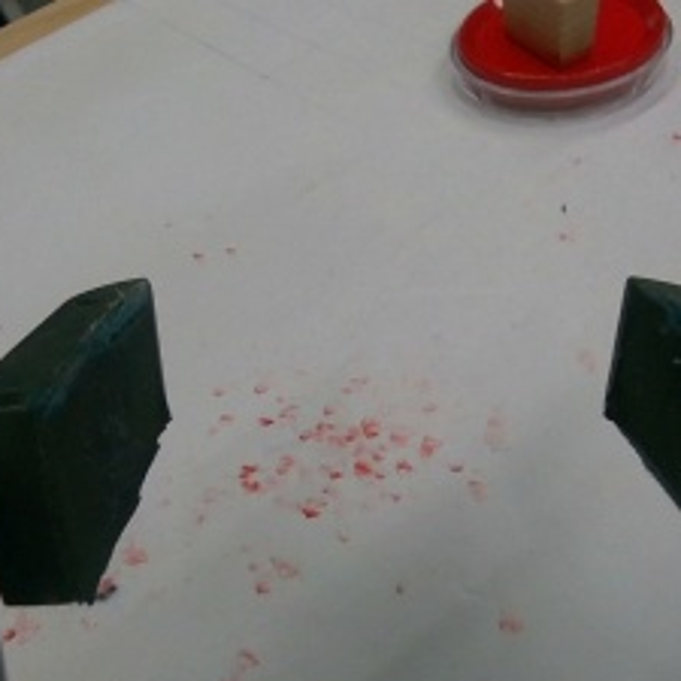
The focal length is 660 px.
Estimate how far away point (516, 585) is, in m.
0.142
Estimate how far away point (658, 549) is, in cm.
14.2
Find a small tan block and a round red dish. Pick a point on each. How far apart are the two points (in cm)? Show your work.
Small tan block: pixel (555, 37), depth ≈ 22.7 cm
Round red dish: pixel (506, 77), depth ≈ 23.2 cm
Offset in the image plane ≈ 1.9 cm
Depth offset = 23.2 − 22.7 = 0.5 cm
Straight-line distance = √(offset in the image plane² + depth offset²) = √(1.9² + 0.5²) = 2.0 cm
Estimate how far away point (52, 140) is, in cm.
29.1
